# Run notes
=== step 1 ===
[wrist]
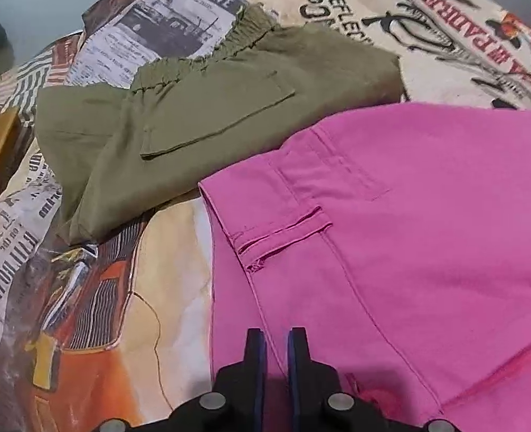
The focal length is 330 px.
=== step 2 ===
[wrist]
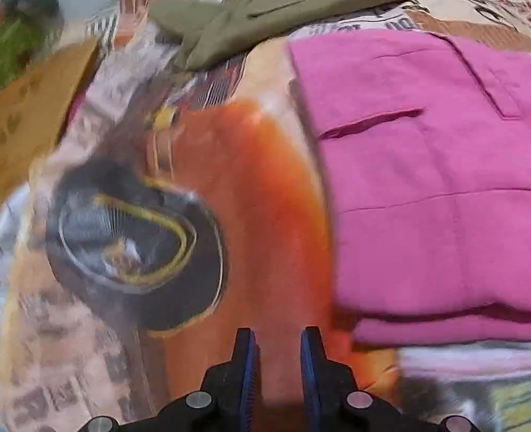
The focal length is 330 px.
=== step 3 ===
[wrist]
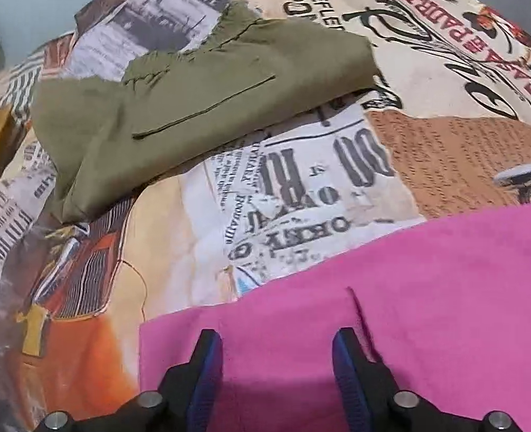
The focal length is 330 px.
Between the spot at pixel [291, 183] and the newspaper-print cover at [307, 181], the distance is 10 millimetres.
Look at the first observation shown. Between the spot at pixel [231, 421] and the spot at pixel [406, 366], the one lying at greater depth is the spot at pixel [406, 366].
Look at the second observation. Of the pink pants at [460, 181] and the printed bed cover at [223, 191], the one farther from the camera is the printed bed cover.
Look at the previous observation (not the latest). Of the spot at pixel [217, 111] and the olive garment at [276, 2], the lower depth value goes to the spot at pixel [217, 111].
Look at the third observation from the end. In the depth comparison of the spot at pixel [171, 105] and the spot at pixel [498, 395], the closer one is the spot at pixel [498, 395].
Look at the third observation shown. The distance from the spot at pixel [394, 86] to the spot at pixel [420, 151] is 79 millimetres.
